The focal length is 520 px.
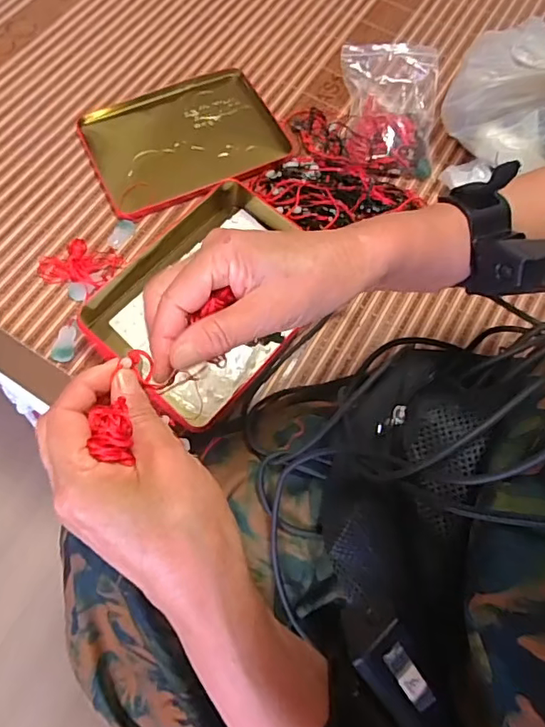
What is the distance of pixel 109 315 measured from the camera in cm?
56.9

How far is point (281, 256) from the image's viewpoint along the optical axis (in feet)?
0.91

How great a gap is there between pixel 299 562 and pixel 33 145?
58.7 centimetres

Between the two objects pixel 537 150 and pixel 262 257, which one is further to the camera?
pixel 537 150

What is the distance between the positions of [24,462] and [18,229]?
0.56 m

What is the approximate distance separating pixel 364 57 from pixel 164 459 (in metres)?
0.63

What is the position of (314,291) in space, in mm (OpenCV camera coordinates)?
(21, -41, 281)

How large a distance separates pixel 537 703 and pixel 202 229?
0.51m

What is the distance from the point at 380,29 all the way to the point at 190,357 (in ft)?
2.29

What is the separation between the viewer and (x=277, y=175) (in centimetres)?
62.8

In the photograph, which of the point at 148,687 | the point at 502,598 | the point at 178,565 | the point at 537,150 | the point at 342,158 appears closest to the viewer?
the point at 178,565

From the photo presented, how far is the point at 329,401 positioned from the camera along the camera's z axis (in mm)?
510

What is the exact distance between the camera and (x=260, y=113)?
2.207 ft

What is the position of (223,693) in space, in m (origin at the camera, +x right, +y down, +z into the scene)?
(-0.023, 0.144, 0.248)

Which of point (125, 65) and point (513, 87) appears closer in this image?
point (513, 87)

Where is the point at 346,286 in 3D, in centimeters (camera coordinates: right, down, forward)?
(3.9, -4.5, 28.9)

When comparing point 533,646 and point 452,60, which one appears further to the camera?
point 452,60

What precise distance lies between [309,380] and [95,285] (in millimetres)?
260

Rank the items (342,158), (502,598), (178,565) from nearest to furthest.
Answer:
(178,565) < (502,598) < (342,158)

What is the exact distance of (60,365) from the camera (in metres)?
0.54

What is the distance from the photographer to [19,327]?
1.821ft

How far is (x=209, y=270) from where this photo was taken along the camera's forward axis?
273 millimetres

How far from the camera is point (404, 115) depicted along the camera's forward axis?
0.65 m
